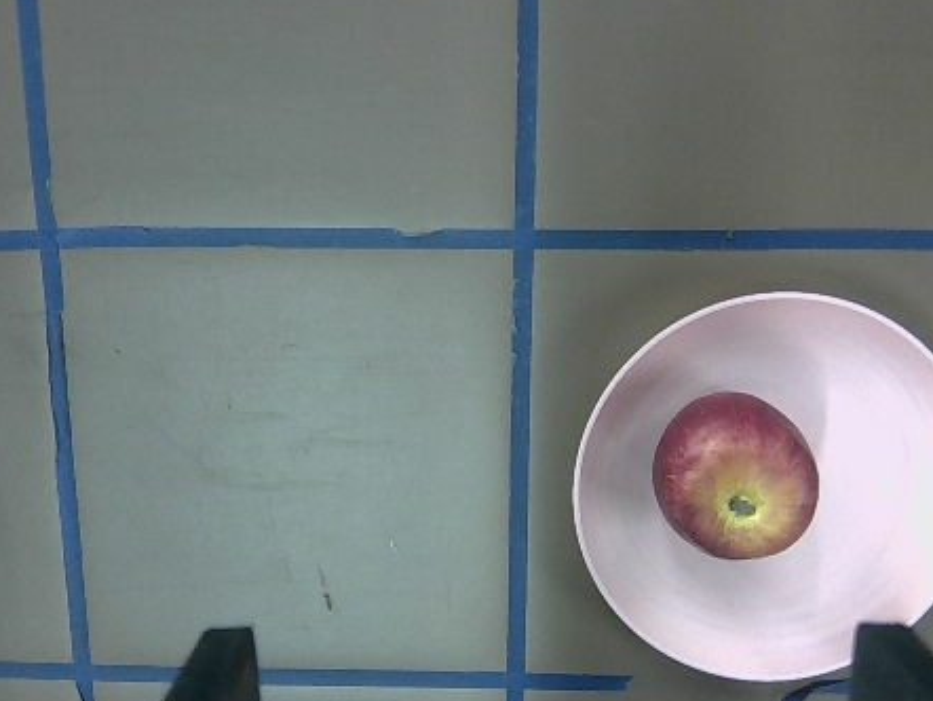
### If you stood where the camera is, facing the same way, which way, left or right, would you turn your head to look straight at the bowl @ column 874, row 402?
right

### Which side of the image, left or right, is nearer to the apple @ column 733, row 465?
right

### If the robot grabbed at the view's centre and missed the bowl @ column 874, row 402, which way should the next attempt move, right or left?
right

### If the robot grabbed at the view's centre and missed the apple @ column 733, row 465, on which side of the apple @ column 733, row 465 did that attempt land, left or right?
left

